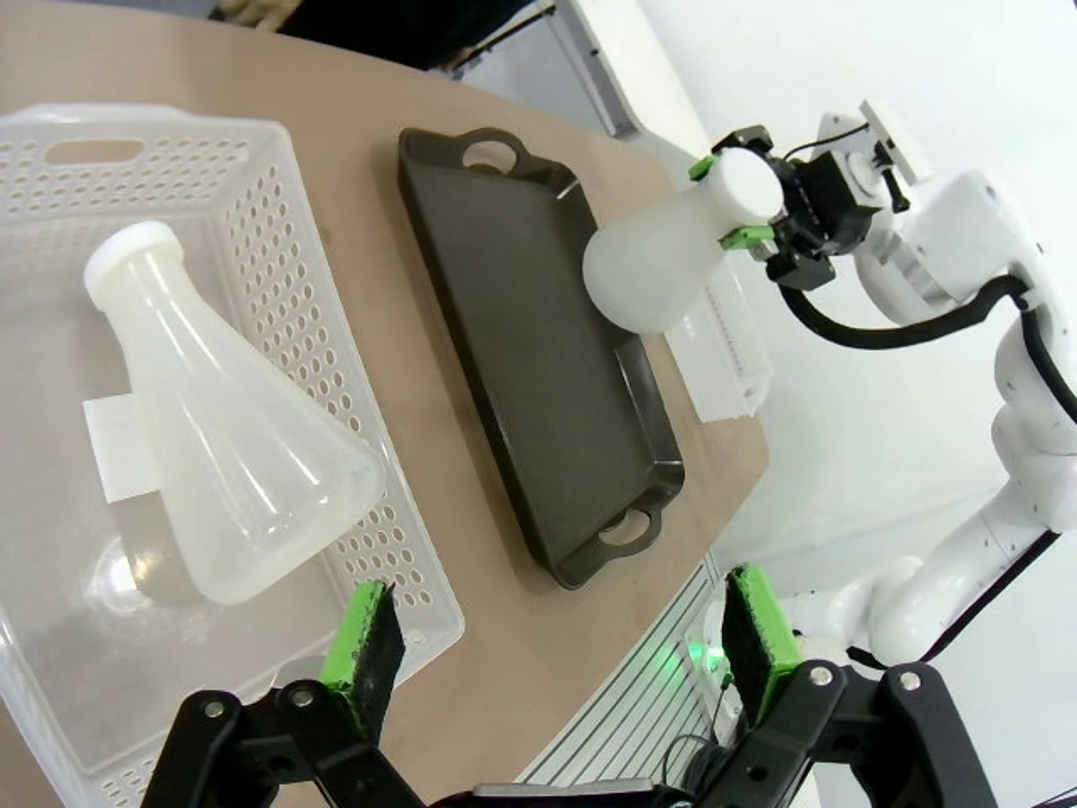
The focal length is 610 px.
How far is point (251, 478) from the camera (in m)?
0.231
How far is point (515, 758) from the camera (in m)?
0.392
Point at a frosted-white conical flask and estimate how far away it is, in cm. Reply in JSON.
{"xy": [266, 478], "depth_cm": 23.4}
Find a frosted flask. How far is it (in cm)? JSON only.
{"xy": [648, 261], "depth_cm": 44.3}
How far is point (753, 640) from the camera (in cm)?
12.2
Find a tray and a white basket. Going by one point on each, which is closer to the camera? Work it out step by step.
Tray: at (562, 382), depth ≈ 56.2 cm
White basket: at (219, 177), depth ≈ 29.1 cm
Comparison: 29.1 < 56.2
Closer to the camera: white basket
